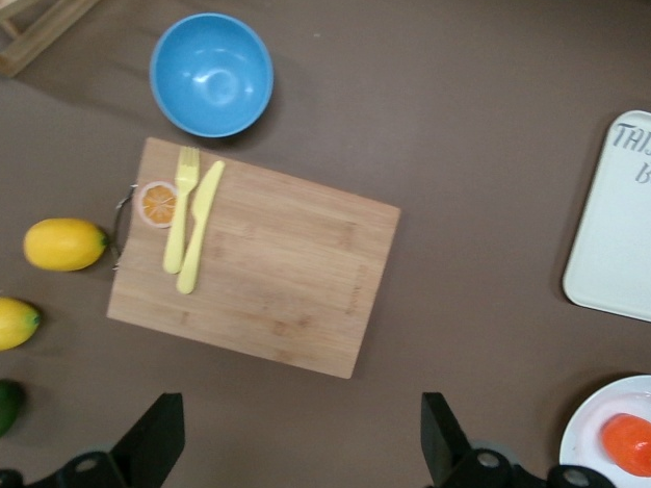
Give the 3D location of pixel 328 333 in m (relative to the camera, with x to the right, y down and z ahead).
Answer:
(0.004, 0.117, 0.528)

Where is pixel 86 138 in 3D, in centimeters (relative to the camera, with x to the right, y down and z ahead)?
(-29.8, -13.1, 50.4)

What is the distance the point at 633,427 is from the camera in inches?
21.11

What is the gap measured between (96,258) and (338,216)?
0.995 feet

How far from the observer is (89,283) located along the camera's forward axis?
521 millimetres

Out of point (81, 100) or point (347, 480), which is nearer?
point (81, 100)

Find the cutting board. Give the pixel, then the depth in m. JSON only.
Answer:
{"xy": [253, 255], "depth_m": 0.515}

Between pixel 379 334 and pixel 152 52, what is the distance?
0.46 meters

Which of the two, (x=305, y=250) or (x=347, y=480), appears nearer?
(x=305, y=250)

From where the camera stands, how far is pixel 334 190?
20.05 inches

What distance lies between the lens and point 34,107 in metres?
0.50

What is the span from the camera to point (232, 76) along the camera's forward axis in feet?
1.61

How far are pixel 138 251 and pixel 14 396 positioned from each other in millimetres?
244

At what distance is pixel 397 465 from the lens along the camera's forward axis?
1.845ft

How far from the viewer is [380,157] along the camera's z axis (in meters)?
0.52

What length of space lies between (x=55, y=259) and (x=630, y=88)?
745 mm

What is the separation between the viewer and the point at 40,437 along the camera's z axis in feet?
1.77
